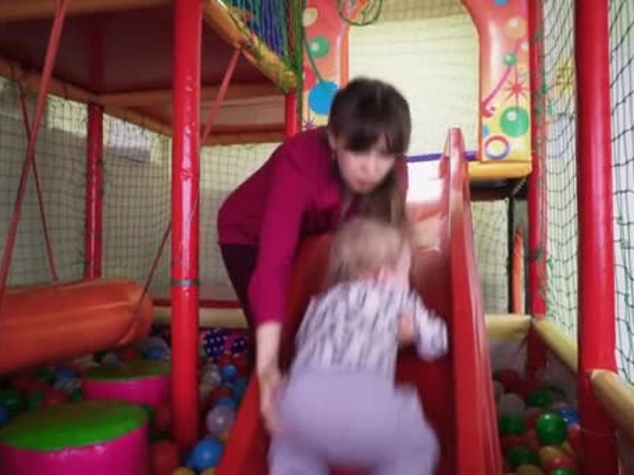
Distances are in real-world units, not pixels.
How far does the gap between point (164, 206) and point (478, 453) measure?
3356 millimetres

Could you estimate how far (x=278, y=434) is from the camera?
0.88 meters

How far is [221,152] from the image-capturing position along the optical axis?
4046 mm

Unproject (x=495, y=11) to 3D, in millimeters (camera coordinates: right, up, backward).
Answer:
(699, 883, -2144)

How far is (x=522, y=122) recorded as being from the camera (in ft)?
6.95

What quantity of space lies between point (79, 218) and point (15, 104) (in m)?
0.71

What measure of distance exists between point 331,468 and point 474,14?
1.84 meters

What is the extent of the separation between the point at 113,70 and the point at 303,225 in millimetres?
1529

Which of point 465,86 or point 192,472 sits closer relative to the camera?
point 192,472

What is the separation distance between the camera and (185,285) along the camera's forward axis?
1.40m

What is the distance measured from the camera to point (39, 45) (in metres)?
2.11

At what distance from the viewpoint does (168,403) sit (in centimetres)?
166

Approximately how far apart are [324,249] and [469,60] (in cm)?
162

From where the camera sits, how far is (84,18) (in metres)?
1.82

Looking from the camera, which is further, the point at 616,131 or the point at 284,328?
the point at 616,131

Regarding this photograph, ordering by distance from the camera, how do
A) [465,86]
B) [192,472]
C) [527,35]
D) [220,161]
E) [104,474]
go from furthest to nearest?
[220,161]
[465,86]
[527,35]
[192,472]
[104,474]

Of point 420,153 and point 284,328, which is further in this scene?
point 420,153

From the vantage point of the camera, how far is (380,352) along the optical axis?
0.91 m

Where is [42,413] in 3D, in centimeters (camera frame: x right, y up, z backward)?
(-61, -39, -123)

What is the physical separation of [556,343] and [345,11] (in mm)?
1530

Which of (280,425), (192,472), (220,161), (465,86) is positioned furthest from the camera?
(220,161)

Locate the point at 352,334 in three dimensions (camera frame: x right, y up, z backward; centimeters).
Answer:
(6, -16, -91)

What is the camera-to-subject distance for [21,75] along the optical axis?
232cm
